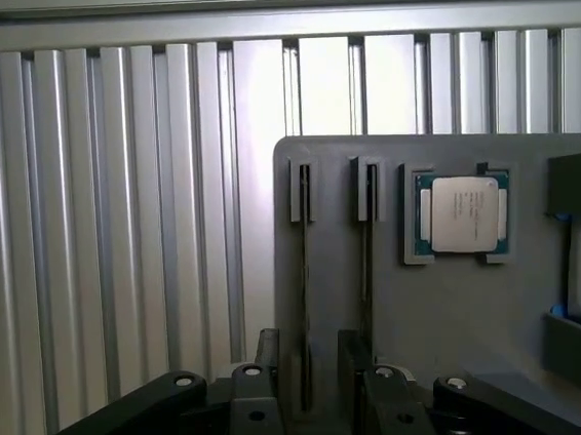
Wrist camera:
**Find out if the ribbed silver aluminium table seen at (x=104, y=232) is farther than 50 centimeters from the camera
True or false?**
false

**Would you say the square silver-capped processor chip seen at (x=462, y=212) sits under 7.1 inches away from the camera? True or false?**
false

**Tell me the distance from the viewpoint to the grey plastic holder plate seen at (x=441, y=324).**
The camera is 24.2 centimeters from the grey plastic holder plate seen at (x=441, y=324).

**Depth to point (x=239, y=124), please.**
That's 24.5 centimeters.

